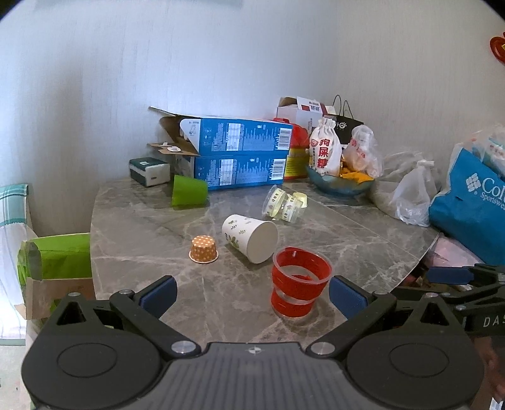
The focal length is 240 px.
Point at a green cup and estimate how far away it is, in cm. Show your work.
Location: (190, 191)
Edges: (188, 205), (191, 178)
Span in pixels = sqrt((191 - 188)**2 + (205 - 178)**2) = 27 px
Actual span ~ 6.3 cm
Depth = focal length * actual span / span in pixels = 240 * 6.3 / 27 = 56.0 cm
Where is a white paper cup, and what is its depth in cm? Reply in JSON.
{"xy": [255, 237], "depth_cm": 35.4}
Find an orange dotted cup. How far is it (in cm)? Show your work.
Location: (204, 252)
Edges: (203, 235), (203, 263)
Span in pixels = 263 - 235 = 28 px
Actual span ~ 4.6 cm
Depth = focal length * actual span / span in pixels = 240 * 4.6 / 28 = 39.4 cm
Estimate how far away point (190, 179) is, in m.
0.53
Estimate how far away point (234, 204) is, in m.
0.58
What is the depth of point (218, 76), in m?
0.74
